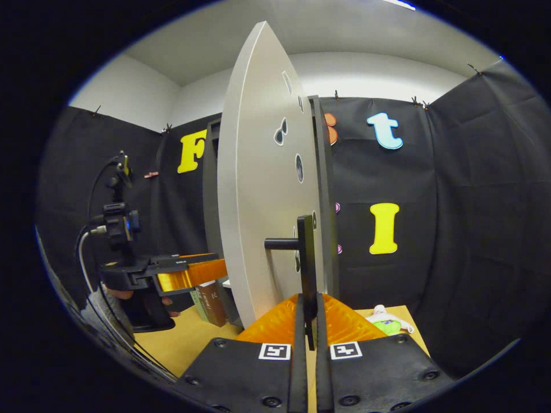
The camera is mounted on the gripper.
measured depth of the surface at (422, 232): 13.0 inches
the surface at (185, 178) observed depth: 29.4 inches
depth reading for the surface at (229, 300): 11.0 inches
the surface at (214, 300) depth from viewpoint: 12.8 inches
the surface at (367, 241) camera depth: 14.5 inches
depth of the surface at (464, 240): 9.0 inches
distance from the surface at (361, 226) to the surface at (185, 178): 28.8 inches
